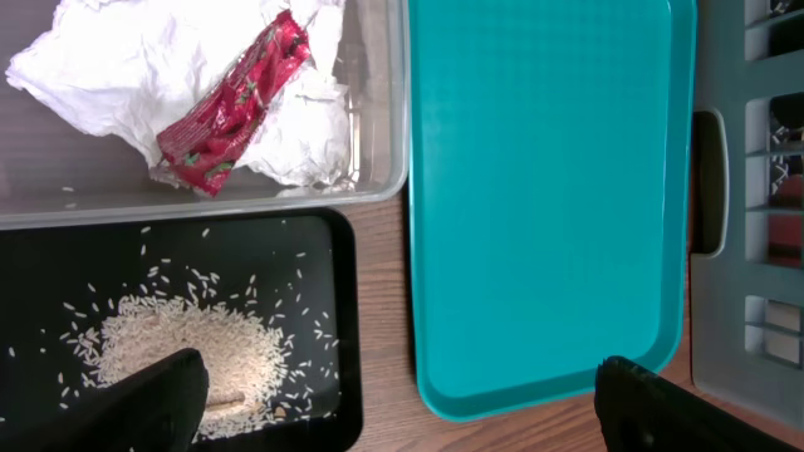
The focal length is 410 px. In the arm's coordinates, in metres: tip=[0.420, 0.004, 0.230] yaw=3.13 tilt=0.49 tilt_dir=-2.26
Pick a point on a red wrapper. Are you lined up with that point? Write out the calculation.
Red wrapper: pixel (205, 139)
Going straight down, the gripper lands at: (306, 246)
Offset right in the image ≈ -0.064 m
Offset up in the image ≈ 0.073 m
Image right, in the arm's axes = (cos(yaw), sin(yaw)) = (cos(3.13), sin(3.13)) = (-1.000, 0.012)
Image up, in the arm's axes = (-sin(yaw), cos(yaw)) = (-0.012, -1.000)
Move = offset right × image right + offset up × image up = -0.064 × (-1.000, 0.012) + 0.073 × (-0.012, -1.000) = (0.063, -0.074) m
Goal = tip + move = (0.420, 0.004) + (0.063, -0.074) = (0.483, -0.070) m
Distance to move = √(0.063² + (-0.074)²) = 0.097 m
Lined up (within 0.02 m)? 0.097 ≥ 0.02, so no
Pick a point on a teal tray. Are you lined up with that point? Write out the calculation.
Teal tray: pixel (550, 89)
Going straight down, the gripper lands at: (306, 246)
Offset right in the image ≈ 0.219 m
Offset up in the image ≈ 0.139 m
Image right, in the arm's axes = (cos(yaw), sin(yaw)) = (cos(3.13), sin(3.13)) = (-1.000, 0.012)
Image up, in the arm's axes = (-sin(yaw), cos(yaw)) = (-0.012, -1.000)
Move = offset right × image right + offset up × image up = 0.219 × (-1.000, 0.012) + 0.139 × (-0.012, -1.000) = (-0.221, -0.136) m
Goal = tip + move = (0.420, 0.004) + (-0.221, -0.136) = (0.199, -0.132) m
Distance to move = √((-0.221)² + (-0.136)²) = 0.259 m
Lined up (within 0.02 m)? 0.259 ≥ 0.02, so no
